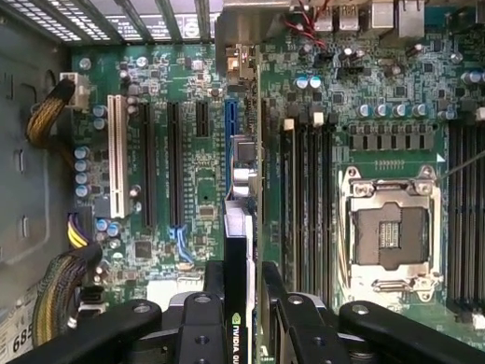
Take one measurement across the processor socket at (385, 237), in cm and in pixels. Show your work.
Actual span ~ 7.5 cm
Edge pixels: (338, 238), (439, 237)
Span in pixels = sqrt((439 - 338)**2 + (238 - 237)**2) = 101 px
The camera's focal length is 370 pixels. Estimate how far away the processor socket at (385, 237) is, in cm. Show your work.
Distance from the camera = focal length * actual span / span in pixels = 370 * 7.5 / 101 = 27.5 cm
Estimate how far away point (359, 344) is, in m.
0.096
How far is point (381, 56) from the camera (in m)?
0.262
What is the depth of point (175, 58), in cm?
26.3
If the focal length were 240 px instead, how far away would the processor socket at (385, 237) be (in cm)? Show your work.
Distance from the camera = focal length * actual span / span in pixels = 240 * 7.5 / 101 = 17.8 cm
